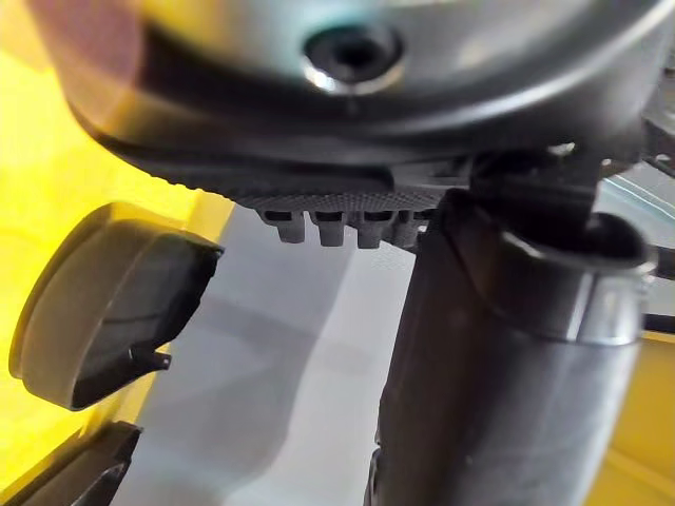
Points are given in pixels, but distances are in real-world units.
Q1. The spot at pixel [496, 76] is how far from the spot at pixel [116, 188]? A rough figure will do. Answer in a sentence.
A1. The distance is about 26 centimeters.

Q2. What's the distance from my viewpoint to the spot at pixel [116, 188]? A rough figure will do. Answer in a sentence.
A2. I'd say 22 centimeters.

Q3. Which is closer to the camera if you compare the spot at pixel [400, 185] and the spot at pixel [578, 276]? Tell me briefly.
A3. Going with the spot at pixel [578, 276].

Q4. How far do you reckon the spot at pixel [285, 124] is from the spot at pixel [56, 396]? A rough figure will do. Tell me briefly.
A4. Somewhere around 23 centimeters.

Q5. If you measured straight from the spot at pixel [238, 90] to the spot at pixel [578, 276] with a ruler, what would you get? A rough figure will do. Tell me briefly.
A5. roughly 5 centimeters

Q6. The spot at pixel [496, 76] closer than the spot at pixel [56, 396]? True or false?
A6. true

Q7. How far away from the viewer does the spot at pixel [238, 90] sit? A rough figure will do. Tell me briefly.
A7. About 4 centimeters from the camera.

Q8. How far into the scene is the spot at pixel [285, 124], counting from the camera? A rough figure will do. Tell me briefly.
A8. Somewhere near 4 centimeters.

